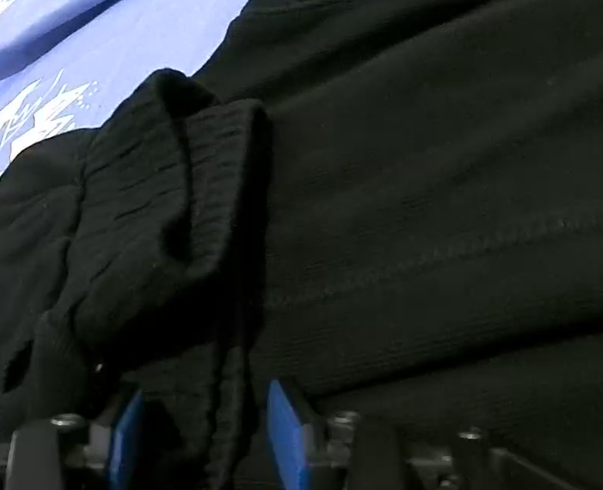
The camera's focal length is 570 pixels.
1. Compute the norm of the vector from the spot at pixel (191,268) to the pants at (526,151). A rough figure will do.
4 in
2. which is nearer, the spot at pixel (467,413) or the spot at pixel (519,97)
the spot at pixel (467,413)
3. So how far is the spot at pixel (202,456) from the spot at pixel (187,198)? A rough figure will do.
3 in
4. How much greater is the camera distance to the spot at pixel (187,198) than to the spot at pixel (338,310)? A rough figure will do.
1 in
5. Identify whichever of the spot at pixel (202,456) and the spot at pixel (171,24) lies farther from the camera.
the spot at pixel (171,24)
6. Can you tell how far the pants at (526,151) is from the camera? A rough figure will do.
5 in
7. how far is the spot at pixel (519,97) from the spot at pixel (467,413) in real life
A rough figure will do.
3 in
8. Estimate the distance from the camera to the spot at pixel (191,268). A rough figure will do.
6 in
